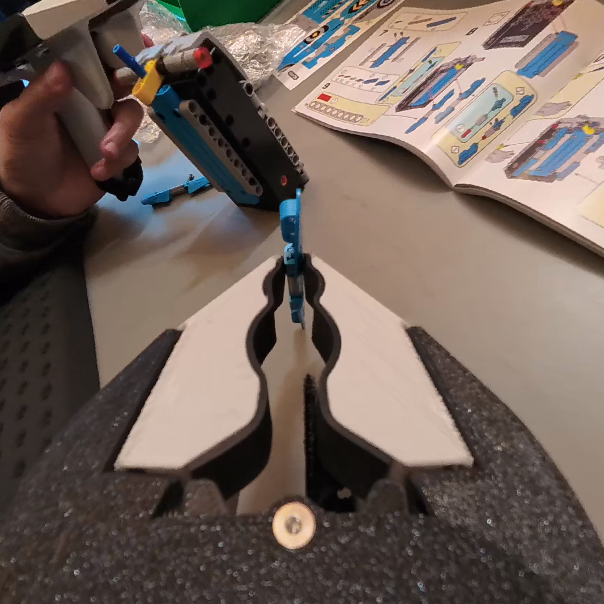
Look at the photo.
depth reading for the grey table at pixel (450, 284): 18 centimetres.
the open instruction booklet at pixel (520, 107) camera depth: 20 centimetres.
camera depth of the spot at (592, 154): 16 centimetres.
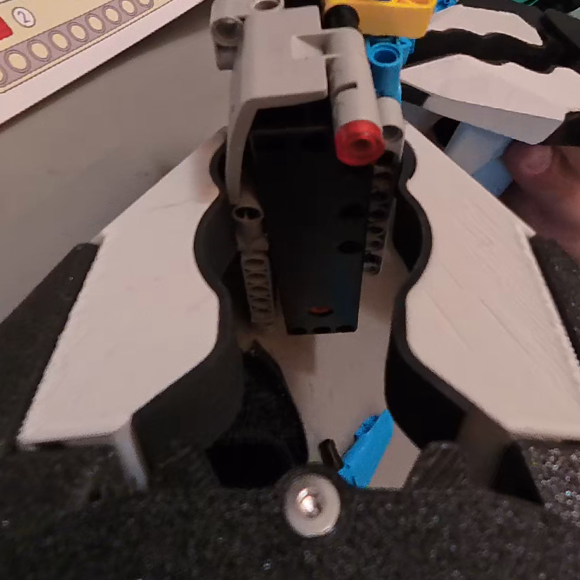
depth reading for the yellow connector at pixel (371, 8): 9 centimetres.
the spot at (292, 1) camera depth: 10 centimetres.
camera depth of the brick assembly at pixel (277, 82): 8 centimetres.
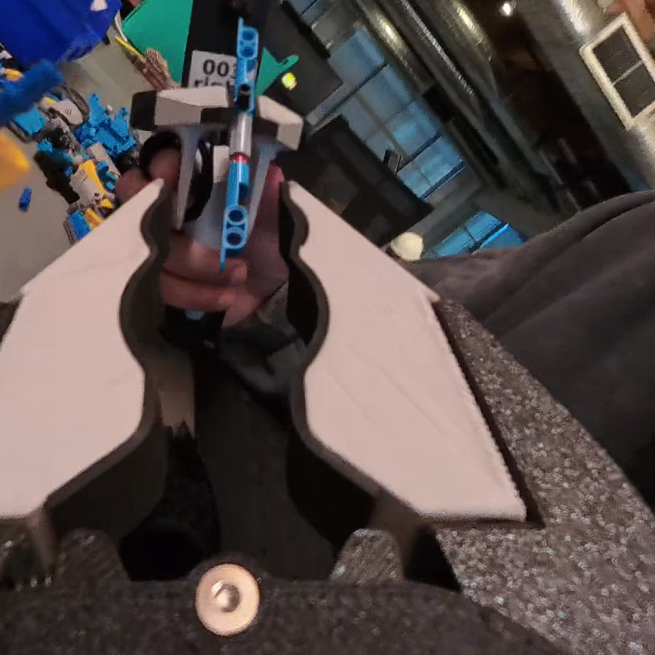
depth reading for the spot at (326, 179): 164 centimetres.
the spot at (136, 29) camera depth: 130 centimetres.
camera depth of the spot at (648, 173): 425 centimetres.
